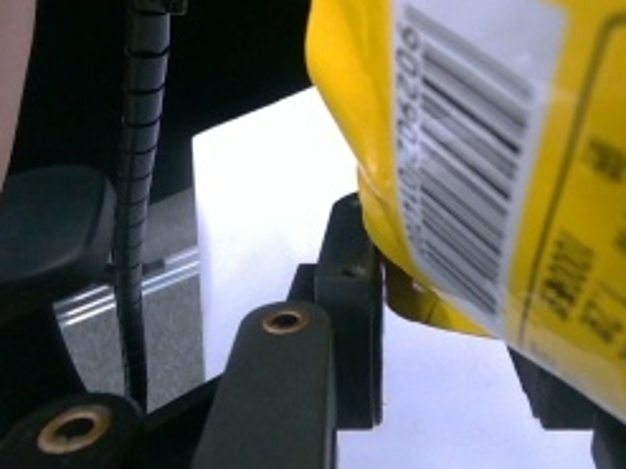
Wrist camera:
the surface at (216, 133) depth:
39.4 cm.
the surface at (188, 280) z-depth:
125.5 cm.
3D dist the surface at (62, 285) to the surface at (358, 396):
20.5 cm.
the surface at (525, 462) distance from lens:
18.7 cm.
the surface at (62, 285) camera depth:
25.9 cm.
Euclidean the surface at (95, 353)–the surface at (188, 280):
23.3 cm.
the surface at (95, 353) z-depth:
122.6 cm.
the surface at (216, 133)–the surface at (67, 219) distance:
14.4 cm.
